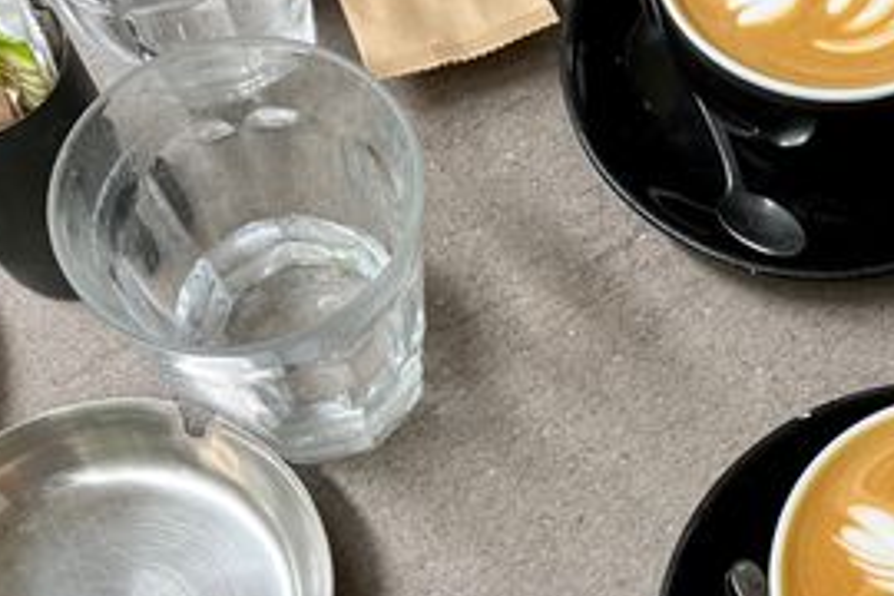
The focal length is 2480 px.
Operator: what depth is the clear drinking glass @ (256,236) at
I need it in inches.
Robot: about 26.7 in
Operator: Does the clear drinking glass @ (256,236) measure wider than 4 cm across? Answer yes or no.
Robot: yes
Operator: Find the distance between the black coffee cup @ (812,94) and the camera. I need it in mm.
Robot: about 645 mm
